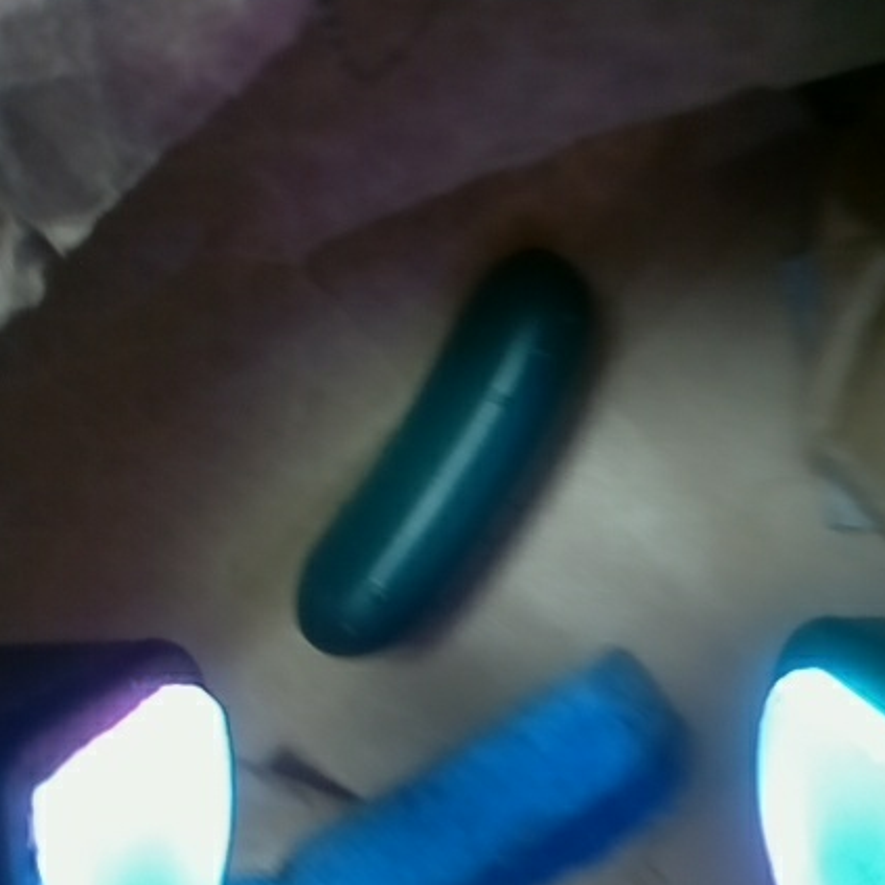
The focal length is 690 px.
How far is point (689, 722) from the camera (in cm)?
10.9
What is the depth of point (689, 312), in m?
0.120
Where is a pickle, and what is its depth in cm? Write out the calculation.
Location: (446, 450)
Edges: (341, 656), (579, 272)
Span in pixels = √((579 - 341)² + (656 - 272)²) = 452 px
Real span ≈ 7.4 cm
Distance from the camera = focal length · real span / span in pixels = 690 · 7.4 / 452 = 11.3 cm
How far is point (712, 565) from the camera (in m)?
0.113
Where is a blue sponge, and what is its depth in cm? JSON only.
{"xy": [478, 823], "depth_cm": 9.1}
